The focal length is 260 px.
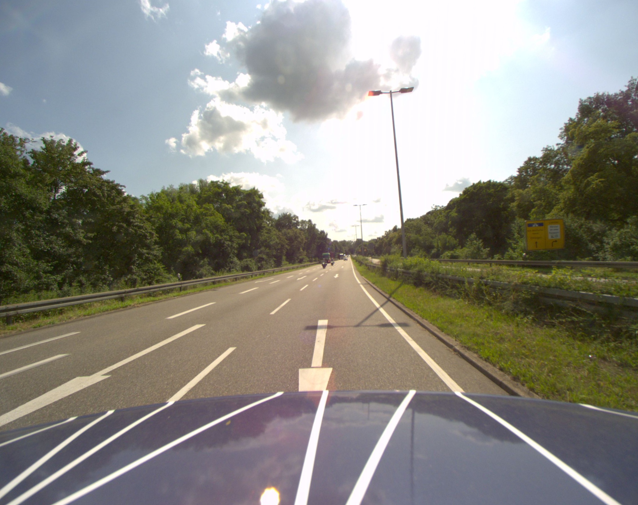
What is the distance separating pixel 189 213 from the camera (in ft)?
88.4

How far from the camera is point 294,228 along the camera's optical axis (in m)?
64.1

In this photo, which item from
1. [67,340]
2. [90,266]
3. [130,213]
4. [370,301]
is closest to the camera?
[67,340]

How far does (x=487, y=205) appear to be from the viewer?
53.8 metres

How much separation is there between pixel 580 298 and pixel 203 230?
30.9m

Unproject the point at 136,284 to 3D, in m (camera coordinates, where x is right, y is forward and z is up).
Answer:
(-11.26, 16.13, -1.97)

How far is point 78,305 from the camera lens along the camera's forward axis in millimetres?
9441

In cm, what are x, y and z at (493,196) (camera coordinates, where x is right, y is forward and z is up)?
(3624, 5251, 1155)

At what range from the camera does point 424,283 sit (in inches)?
395

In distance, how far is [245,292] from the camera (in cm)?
1513

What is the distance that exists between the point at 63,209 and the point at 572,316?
64.0ft

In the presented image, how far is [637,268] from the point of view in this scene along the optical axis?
11702 millimetres

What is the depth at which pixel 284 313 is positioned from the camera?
8275 millimetres

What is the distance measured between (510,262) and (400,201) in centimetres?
1338

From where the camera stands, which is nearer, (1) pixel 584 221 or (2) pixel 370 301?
(2) pixel 370 301

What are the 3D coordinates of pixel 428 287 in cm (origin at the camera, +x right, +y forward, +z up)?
(425, 974, -137)

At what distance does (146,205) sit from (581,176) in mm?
39777

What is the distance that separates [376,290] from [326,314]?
5.06m

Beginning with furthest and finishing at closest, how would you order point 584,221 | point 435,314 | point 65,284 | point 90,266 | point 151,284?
point 584,221 > point 151,284 > point 90,266 > point 65,284 > point 435,314

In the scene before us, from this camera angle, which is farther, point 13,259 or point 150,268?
point 150,268

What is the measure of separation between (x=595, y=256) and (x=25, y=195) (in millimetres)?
30620

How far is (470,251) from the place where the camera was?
1441 inches
